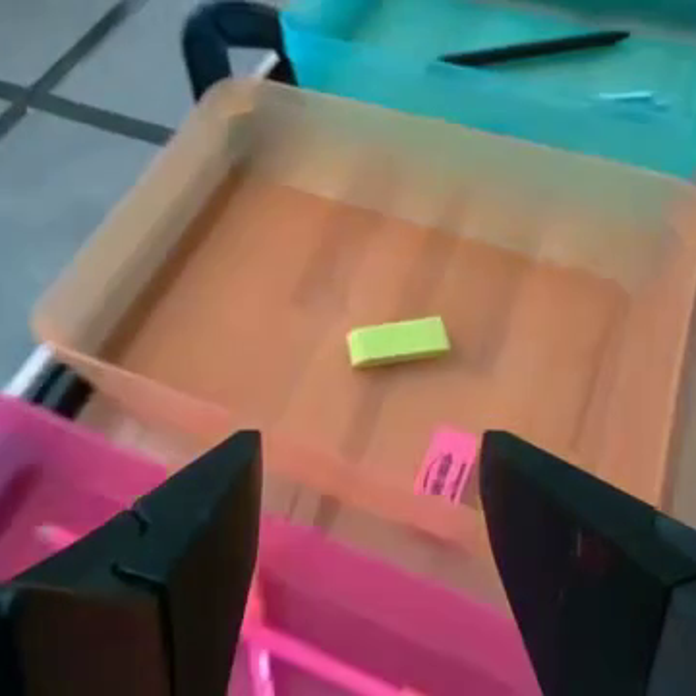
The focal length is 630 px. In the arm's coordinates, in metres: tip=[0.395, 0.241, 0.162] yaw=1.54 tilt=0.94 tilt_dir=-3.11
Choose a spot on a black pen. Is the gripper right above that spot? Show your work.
Black pen: pixel (534, 49)
Spot straight below the gripper: (389, 637)
Offset right in the image: about 0.118 m
Offset up in the image: about 0.364 m
Image right, in the arm's axes = (cos(yaw), sin(yaw)) = (cos(1.54), sin(1.54)) = (0.031, 1.000)
Image up, in the arm's axes = (-sin(yaw), cos(yaw)) = (-1.000, 0.031)
Move = offset right * image right + offset up * image up = 0.118 * (0.031, 1.000) + 0.364 * (-1.000, 0.031) = (-0.360, 0.129) m
Goal = tip + move = (0.395, 0.241) + (-0.360, 0.129) = (0.035, 0.370) m
Distance to move = sqrt((-0.360)^2 + 0.129^2) = 0.382 m
Lined up (within 0.02 m)? 0.382 >= 0.02, so no
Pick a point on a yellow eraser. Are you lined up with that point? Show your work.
Yellow eraser: pixel (397, 343)
Spot straight below the gripper: (389, 637)
Offset right in the image: about 0.011 m
Offset up in the image: about 0.132 m
Image right, in the arm's axes = (cos(yaw), sin(yaw)) = (cos(1.54), sin(1.54)) = (0.031, 1.000)
Image up, in the arm's axes = (-sin(yaw), cos(yaw)) = (-1.000, 0.031)
Move = offset right * image right + offset up * image up = 0.011 * (0.031, 1.000) + 0.132 * (-1.000, 0.031) = (-0.132, 0.015) m
Goal = tip + move = (0.395, 0.241) + (-0.132, 0.015) = (0.263, 0.256) m
Distance to move = sqrt((-0.132)^2 + 0.015^2) = 0.133 m
Lined up (within 0.02 m)? 0.133 >= 0.02, so no
